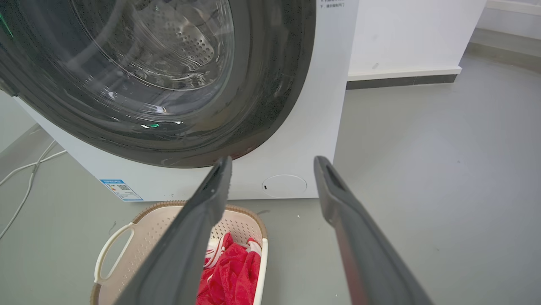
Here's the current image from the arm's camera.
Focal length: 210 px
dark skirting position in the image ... (401, 80)
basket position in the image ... (148, 224)
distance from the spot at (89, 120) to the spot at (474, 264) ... 33.2 in
